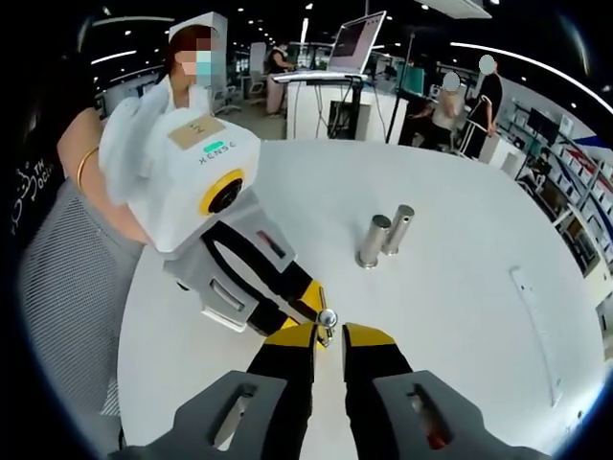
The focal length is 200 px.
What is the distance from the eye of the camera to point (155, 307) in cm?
16.3

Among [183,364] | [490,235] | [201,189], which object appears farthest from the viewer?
[490,235]

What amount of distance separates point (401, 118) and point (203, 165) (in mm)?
2223

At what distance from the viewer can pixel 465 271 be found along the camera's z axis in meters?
0.230

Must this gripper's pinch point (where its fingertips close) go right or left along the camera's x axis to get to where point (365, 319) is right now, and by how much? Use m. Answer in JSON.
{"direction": "right", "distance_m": 0.041}

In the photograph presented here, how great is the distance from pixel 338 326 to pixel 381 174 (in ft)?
1.011

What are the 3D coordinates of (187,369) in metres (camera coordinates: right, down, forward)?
(-0.124, 0.126, 0.128)

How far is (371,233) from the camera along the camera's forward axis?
19.5cm

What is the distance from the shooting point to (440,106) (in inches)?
66.17

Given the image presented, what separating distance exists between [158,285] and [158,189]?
0.194 meters

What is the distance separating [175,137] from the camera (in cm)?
6.0

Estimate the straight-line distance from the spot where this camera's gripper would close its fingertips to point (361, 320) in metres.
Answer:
0.072

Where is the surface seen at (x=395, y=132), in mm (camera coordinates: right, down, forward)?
(803, -1083, 1863)

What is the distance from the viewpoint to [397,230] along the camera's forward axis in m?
0.216

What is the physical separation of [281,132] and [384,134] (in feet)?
4.737

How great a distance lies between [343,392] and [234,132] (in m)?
0.197

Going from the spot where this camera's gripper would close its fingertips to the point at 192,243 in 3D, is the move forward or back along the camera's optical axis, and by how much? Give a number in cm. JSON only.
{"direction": "back", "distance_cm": 2.0}

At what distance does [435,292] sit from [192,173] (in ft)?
0.828

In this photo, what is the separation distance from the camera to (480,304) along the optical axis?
0.194 m

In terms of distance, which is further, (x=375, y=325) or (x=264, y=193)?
(x=264, y=193)

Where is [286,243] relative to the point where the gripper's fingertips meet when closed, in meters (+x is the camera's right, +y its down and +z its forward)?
(-0.029, -0.055, 0.028)

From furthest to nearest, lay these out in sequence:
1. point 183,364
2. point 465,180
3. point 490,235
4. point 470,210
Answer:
point 465,180, point 470,210, point 490,235, point 183,364

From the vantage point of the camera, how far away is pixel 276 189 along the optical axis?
319mm

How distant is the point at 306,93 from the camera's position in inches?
60.70

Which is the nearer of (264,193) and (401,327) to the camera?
(401,327)

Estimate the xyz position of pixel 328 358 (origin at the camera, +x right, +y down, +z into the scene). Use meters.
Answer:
(0.008, 0.110, 0.156)

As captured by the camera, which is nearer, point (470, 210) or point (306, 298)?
point (306, 298)
